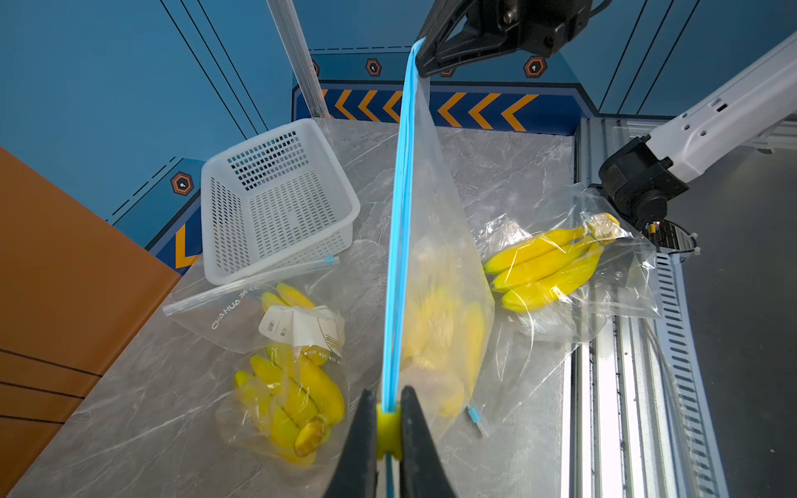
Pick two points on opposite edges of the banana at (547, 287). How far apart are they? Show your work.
Actual size ≈ 15.4 cm
Edges: (509, 309), (599, 258)
Apparent size = √((599 − 509)² + (309 − 258)²) = 103 px
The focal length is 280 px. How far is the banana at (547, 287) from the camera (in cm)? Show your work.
Depth = focal length × actual size / apparent size = 280 × 15.4 / 103 = 41.9 cm
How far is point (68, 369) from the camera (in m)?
0.461
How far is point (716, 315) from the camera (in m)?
0.384
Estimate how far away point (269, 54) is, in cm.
72.4
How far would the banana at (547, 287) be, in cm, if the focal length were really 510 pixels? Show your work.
Depth = focal length × actual size / apparent size = 510 × 15.4 / 103 = 76.3 cm
